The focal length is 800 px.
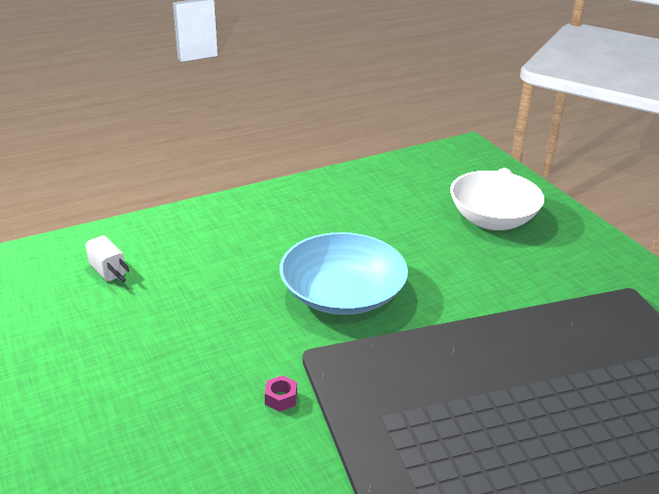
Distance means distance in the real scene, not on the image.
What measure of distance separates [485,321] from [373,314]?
0.352 feet

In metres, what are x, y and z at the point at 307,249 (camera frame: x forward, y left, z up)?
(0.820, 0.022, -0.003)

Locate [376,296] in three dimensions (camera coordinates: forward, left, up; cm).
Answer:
(78.6, -4.6, -4.9)

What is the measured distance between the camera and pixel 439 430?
0.633 metres

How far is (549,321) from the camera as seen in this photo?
0.749 metres

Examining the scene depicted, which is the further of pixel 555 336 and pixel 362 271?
pixel 362 271

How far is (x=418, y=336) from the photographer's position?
0.727m

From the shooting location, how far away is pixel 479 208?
0.927 meters

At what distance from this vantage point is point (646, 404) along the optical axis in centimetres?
66.0

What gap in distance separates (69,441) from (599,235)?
0.592 meters

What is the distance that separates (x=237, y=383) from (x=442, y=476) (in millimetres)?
196

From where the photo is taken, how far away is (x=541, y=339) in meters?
0.726

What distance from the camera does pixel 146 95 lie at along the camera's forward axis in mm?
2806

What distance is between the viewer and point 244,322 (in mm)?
757

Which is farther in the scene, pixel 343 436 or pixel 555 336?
pixel 555 336

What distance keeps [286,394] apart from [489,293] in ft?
0.826
